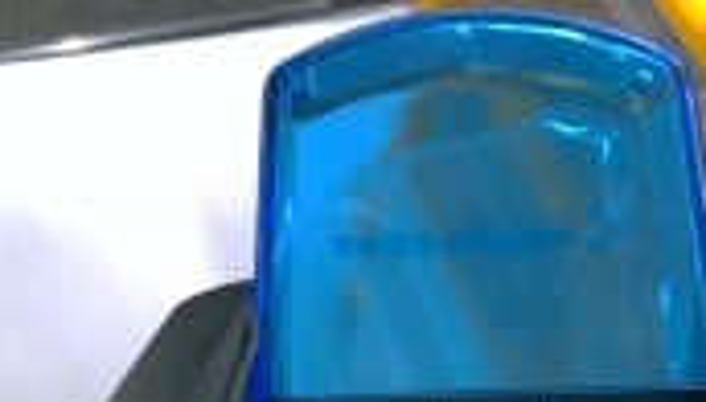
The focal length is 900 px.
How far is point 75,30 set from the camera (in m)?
1.451

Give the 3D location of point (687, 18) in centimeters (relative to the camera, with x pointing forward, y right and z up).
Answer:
(20.7, 7.8, 4.2)

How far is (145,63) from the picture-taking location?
597mm

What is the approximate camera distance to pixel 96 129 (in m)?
0.558

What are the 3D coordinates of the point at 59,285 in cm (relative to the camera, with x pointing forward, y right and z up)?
(48.6, -15.6, -4.6)

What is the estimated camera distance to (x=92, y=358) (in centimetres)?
46.2

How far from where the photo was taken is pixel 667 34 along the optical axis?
0.221 metres

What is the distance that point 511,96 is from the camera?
0.089 m

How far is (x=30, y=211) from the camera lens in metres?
0.512

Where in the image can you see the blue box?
(490,272)

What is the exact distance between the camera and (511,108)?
89 millimetres
